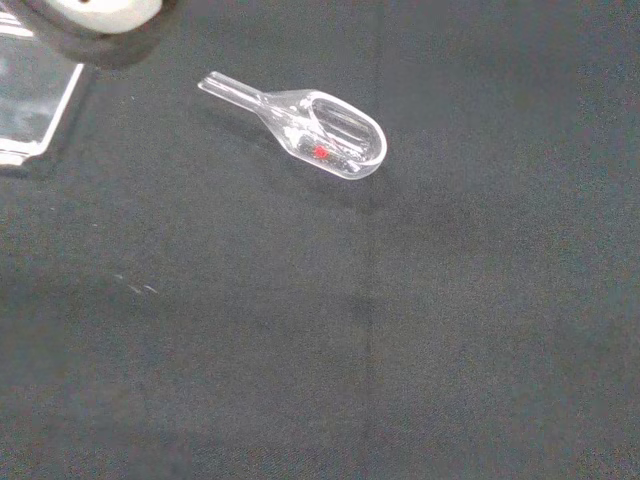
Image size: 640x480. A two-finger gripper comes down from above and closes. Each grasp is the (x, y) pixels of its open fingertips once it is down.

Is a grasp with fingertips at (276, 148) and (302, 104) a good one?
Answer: Yes

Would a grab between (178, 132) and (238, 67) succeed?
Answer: No

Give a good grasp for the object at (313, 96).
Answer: [[239, 132], [273, 88]]

